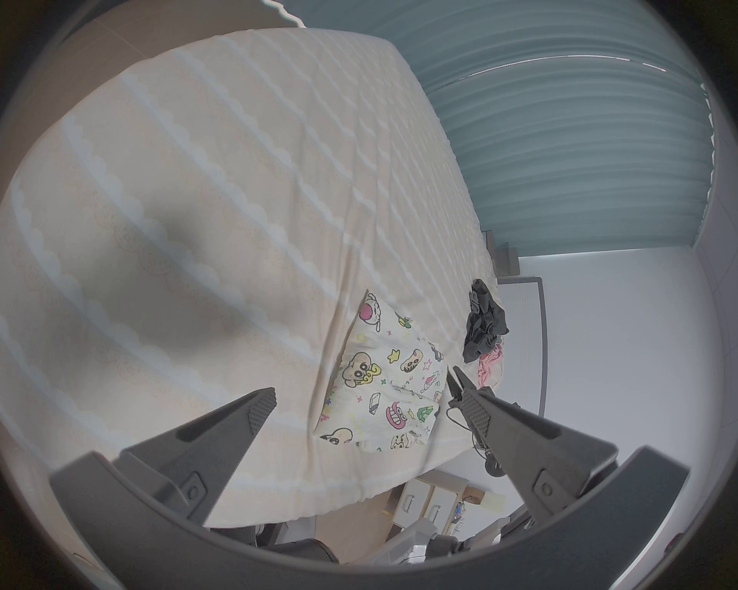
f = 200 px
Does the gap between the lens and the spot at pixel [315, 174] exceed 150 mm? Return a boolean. true
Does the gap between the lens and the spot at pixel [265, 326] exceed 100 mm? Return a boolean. true
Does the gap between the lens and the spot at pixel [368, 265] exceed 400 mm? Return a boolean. false
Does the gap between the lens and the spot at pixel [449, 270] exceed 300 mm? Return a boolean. true
